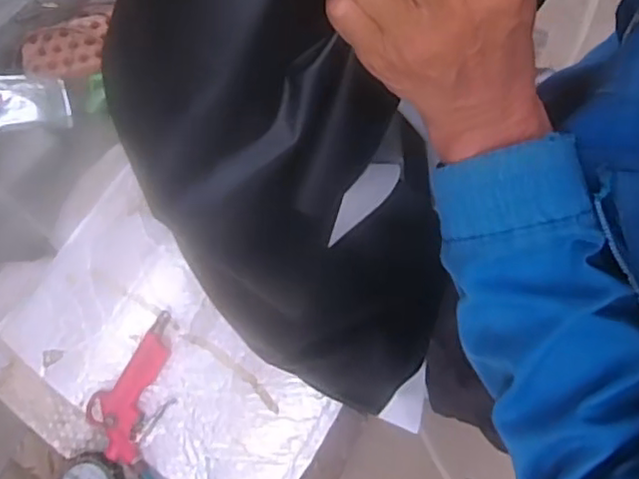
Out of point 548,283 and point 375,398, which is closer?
point 548,283

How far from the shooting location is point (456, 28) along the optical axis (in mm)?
270

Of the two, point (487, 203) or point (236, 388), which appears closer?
point (487, 203)

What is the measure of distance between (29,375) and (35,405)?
0.114ft

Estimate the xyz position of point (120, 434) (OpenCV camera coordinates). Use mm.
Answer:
(-208, 198, 721)

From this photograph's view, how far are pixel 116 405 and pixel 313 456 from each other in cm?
21.5

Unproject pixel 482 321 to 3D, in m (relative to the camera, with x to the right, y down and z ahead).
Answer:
(0.087, 0.041, 0.357)

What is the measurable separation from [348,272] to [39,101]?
835 millimetres

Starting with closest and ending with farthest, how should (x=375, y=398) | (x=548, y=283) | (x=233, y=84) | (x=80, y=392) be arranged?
1. (x=233, y=84)
2. (x=548, y=283)
3. (x=375, y=398)
4. (x=80, y=392)

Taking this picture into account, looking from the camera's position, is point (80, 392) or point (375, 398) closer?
point (375, 398)

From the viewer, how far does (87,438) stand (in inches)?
28.66

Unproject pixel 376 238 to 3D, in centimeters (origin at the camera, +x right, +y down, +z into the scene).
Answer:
(5.0, -0.4, 57.1)

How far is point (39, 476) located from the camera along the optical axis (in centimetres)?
73.2

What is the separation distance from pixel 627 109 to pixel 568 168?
5.4 cm

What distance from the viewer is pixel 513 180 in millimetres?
323

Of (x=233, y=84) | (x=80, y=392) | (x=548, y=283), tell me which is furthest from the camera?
(x=80, y=392)

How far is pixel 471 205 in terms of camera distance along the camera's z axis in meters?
0.339

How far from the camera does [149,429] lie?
2.385 feet

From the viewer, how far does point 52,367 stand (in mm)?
753

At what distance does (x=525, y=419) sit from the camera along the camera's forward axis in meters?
0.346

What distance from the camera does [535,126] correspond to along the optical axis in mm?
325

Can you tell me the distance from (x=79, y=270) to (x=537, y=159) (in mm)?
607

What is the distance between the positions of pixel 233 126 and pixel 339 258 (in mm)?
256
